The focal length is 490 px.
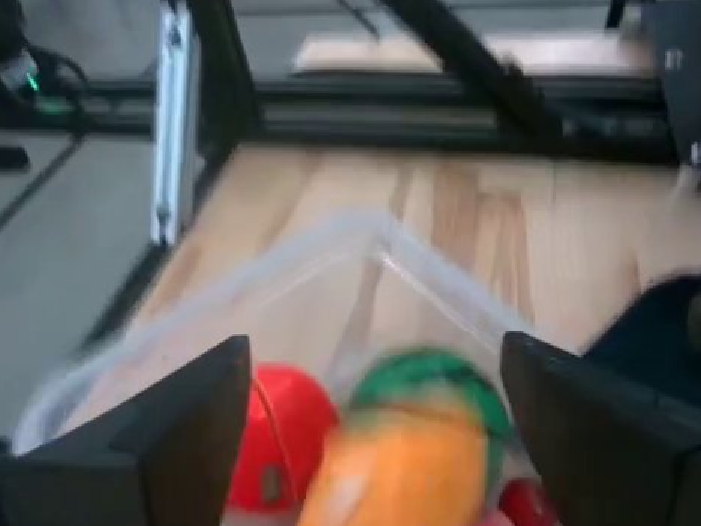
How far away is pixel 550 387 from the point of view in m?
0.09

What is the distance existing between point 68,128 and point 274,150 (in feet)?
0.66

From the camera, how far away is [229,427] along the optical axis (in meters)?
0.09

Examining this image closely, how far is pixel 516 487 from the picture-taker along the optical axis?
0.17 meters

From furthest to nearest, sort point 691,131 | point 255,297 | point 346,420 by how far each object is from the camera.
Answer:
1. point 691,131
2. point 255,297
3. point 346,420

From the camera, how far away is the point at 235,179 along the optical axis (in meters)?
0.36

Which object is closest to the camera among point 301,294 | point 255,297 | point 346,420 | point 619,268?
point 346,420

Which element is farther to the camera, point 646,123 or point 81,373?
point 646,123

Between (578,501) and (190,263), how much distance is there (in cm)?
27.4

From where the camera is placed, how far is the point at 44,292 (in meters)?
0.31

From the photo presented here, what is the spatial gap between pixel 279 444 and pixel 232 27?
267 millimetres

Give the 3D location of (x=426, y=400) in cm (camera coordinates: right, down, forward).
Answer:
(2.6, 4.7, 16.8)

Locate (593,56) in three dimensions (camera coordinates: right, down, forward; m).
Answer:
(0.199, -0.169, 0.408)

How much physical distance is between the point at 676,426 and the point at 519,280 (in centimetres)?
21.2

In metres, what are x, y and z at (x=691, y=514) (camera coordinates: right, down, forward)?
(0.040, 0.030, 0.059)

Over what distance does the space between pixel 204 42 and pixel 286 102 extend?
95mm

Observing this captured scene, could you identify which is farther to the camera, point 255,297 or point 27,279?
point 27,279

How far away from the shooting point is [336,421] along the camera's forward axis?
7.35 inches

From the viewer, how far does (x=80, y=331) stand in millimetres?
283

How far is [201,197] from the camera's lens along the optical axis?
35.5cm

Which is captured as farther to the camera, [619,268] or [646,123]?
[646,123]

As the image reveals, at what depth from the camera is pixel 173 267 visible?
1.020 ft

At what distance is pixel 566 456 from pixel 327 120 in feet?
1.09
